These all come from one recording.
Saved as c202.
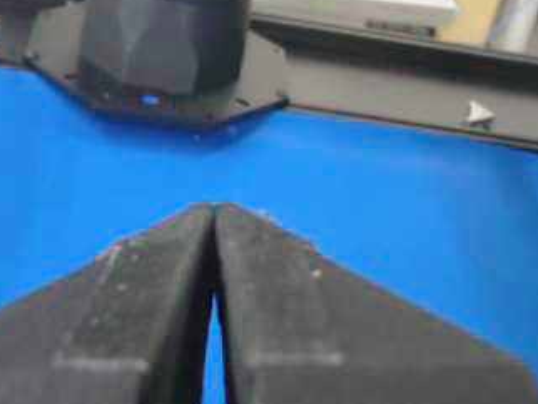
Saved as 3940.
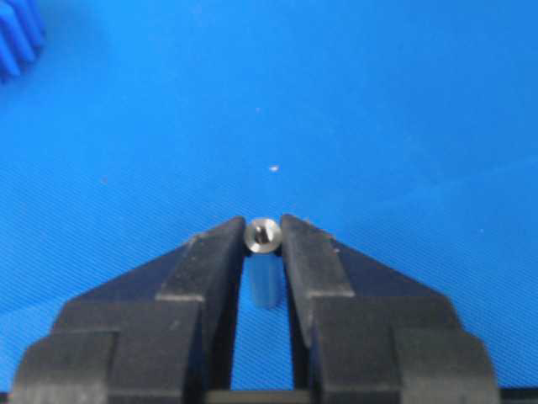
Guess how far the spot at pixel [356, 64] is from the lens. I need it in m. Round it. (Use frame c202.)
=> 0.94 meters
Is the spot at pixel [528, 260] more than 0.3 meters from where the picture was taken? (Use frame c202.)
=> yes
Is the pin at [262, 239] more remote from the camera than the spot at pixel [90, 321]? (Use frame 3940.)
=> yes
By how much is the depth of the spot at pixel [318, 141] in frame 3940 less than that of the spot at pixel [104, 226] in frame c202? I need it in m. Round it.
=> 0.42 meters
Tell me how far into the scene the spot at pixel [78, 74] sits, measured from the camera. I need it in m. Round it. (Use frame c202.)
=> 0.78 meters
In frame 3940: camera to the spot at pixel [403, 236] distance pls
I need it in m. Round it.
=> 0.21 meters
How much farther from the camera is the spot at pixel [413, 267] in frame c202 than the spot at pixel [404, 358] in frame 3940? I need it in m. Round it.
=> 0.62 meters
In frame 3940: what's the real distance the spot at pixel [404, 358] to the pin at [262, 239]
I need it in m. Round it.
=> 0.08 meters
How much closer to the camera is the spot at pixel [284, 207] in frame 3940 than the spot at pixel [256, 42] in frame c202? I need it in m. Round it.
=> 0.66 meters
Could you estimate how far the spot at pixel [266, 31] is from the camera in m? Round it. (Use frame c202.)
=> 0.96 meters
